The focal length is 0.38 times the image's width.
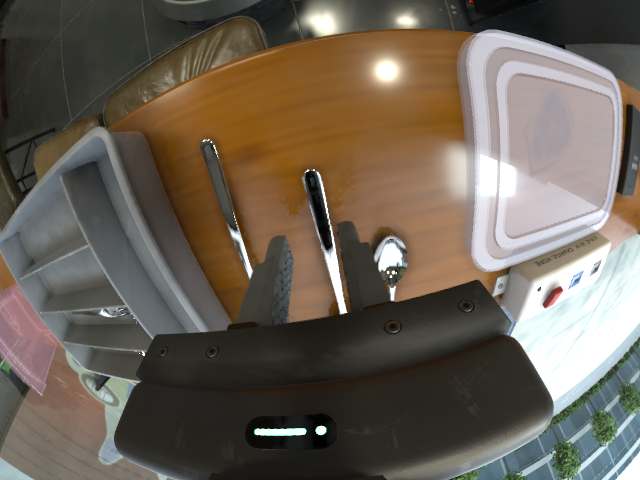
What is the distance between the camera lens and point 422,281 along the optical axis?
0.700 feet

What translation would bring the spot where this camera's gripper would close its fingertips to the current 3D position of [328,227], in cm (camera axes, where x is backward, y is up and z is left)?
(-2.7, 1.1, -1.0)

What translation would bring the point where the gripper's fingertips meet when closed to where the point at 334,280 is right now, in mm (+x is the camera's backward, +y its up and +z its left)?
(-40, -31, -15)

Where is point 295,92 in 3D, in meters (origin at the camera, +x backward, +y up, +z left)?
(-0.138, 0.095, 0.016)

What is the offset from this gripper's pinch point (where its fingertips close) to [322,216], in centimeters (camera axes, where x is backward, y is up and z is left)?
(-2.4, 1.8, -0.5)

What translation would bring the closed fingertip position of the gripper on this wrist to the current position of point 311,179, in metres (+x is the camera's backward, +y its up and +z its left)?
(-0.011, 0.043, 0.002)

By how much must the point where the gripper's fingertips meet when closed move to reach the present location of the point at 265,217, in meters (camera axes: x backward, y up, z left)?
(-0.027, 0.018, 0.037)

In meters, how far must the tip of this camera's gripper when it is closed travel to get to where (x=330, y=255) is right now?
0.04

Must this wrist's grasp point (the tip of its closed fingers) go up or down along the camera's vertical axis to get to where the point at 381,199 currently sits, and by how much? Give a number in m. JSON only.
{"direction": "up", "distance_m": 0.031}

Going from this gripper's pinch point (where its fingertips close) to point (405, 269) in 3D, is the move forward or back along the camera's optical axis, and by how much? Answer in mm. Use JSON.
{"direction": "forward", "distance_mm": 41}

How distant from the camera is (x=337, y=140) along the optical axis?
0.506ft

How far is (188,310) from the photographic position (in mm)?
158

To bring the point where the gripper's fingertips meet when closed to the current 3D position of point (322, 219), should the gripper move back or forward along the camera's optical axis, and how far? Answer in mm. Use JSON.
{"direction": "forward", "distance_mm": 24}

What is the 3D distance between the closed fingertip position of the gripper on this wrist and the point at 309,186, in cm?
4.1

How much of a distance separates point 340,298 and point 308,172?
104mm

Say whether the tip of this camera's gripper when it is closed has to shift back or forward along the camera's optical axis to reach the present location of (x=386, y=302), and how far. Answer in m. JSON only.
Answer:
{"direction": "back", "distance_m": 0.073}

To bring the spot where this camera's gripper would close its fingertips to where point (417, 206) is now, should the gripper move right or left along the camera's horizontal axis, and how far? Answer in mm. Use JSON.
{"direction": "right", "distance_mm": 79}

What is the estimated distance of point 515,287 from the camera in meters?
0.20
